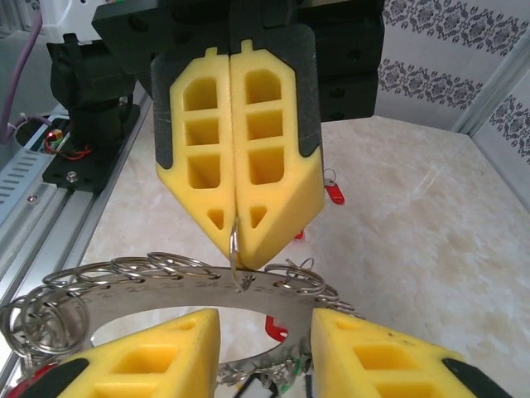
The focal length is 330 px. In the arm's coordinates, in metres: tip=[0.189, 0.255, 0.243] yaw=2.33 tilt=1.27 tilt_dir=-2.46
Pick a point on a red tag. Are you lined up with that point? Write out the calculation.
Red tag: pixel (334, 192)
Where the gripper would land if it went straight down: below the image
Error right in the image ≈ 0.162 m
Error up in the image ≈ 0.332 m
Image right, in the arm's axes = (cos(yaw), sin(yaw)) = (cos(2.33), sin(2.33)) = (-0.688, 0.725)
Image up, in the arm's axes = (-sin(yaw), cos(yaw)) = (-0.725, -0.688)
Move = error right * image right + error up * image up = 0.162 * (-0.688, 0.725) + 0.332 * (-0.725, -0.688) = (-0.352, -0.111) m
New position = tip + move = (0.189, 0.255) + (-0.352, -0.111) = (-0.163, 0.144) m
Length of the move = sqrt((-0.352)^2 + (-0.111)^2) = 0.369 m
Lined up (within 0.02 m)? 0.369 >= 0.02, so no
